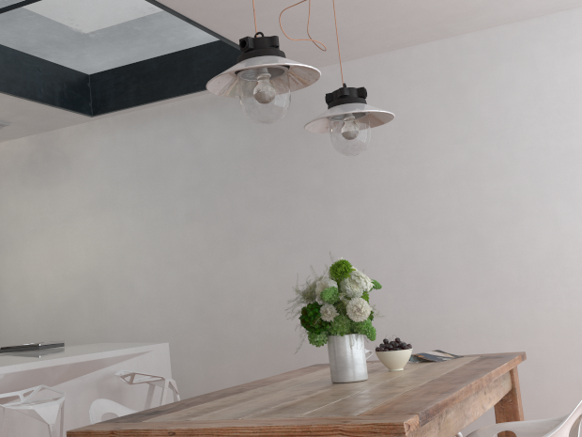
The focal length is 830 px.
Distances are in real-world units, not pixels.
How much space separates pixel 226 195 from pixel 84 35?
4.54 ft

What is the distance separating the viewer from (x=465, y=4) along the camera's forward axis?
4.47 meters

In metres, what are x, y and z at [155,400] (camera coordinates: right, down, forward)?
(-0.80, 1.08, 4.88)

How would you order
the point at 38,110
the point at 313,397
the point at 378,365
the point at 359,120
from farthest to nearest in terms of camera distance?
the point at 38,110 → the point at 378,365 → the point at 359,120 → the point at 313,397

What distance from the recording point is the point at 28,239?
6.20 m

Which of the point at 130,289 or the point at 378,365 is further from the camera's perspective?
the point at 130,289

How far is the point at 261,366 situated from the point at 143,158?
1682 millimetres

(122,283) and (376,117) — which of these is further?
(122,283)

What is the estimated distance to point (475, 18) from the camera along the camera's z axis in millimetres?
4726

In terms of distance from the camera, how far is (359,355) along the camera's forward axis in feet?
9.75

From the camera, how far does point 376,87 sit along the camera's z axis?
17.0 feet

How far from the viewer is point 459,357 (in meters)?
3.65

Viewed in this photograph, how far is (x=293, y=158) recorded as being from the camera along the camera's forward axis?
17.6 ft

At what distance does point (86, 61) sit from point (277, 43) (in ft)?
10.7

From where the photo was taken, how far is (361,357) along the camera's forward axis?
9.77ft

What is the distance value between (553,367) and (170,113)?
2951mm

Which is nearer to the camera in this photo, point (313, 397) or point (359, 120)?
point (313, 397)

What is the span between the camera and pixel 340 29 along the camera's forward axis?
15.2ft

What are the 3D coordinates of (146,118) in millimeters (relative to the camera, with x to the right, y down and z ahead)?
(-1020, -705, 5835)

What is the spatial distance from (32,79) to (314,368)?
284cm

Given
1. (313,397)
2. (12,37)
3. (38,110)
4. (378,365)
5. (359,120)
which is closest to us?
(313,397)

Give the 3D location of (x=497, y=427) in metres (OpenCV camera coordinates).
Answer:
(0.65, 0.66, 2.71)

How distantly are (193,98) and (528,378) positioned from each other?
278 cm
